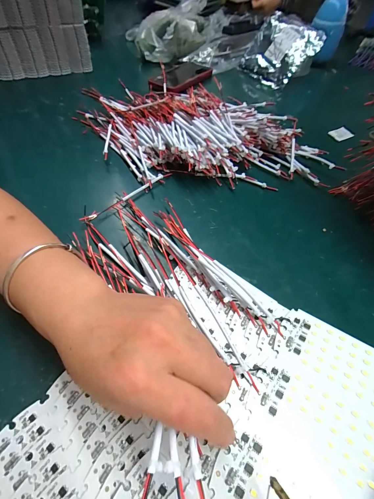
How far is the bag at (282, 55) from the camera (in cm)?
59.3
